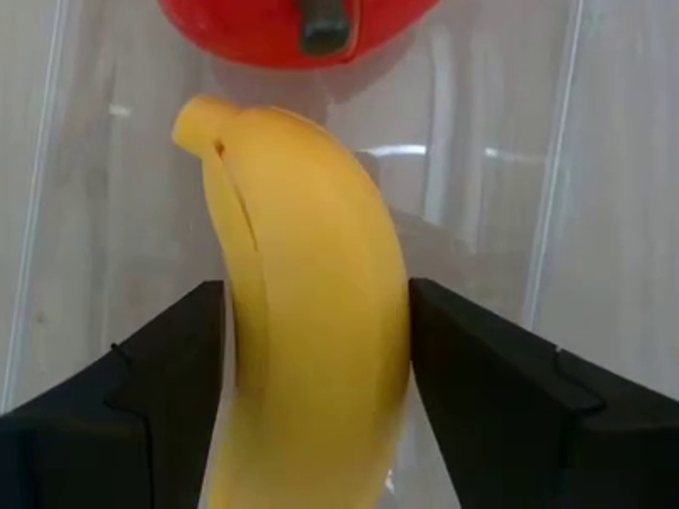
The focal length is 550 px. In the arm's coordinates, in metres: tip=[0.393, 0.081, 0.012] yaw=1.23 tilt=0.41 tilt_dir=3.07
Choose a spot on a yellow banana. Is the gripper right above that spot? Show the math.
Yellow banana: pixel (309, 223)
Spot straight below the gripper: (315, 302)
Error right in the picture ≈ 0.000 m
Error up in the picture ≈ 0.016 m
Picture right, in the arm's axes = (cos(yaw), sin(yaw)) = (cos(1.23), sin(1.23)) = (0.334, 0.942)
Picture up, in the arm's axes = (-sin(yaw), cos(yaw)) = (-0.942, 0.334)
Move = error right × picture right + error up × picture up = 0.000 × (0.334, 0.942) + 0.016 × (-0.942, 0.334) = (-0.015, 0.005) m
Target = tip + move = (0.393, 0.081) + (-0.015, 0.005) = (0.378, 0.086) m
Distance to move = √((-0.015)² + 0.005²) = 0.016 m
Lined up (within 0.02 m)? 0.016 < 0.02, so yes
